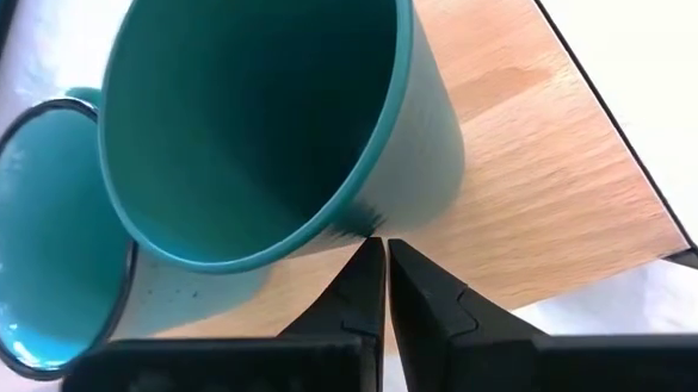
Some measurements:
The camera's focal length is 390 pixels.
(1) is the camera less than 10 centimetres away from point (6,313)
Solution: no
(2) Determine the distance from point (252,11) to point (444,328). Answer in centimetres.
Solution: Roughly 10.8 centimetres.
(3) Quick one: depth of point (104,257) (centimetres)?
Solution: Approximately 19.8 centimetres.
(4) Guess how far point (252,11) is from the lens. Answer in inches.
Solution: Roughly 4.7 inches.
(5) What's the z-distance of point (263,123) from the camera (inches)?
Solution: 5.8 inches.
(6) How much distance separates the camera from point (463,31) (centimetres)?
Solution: Maybe 18.3 centimetres.
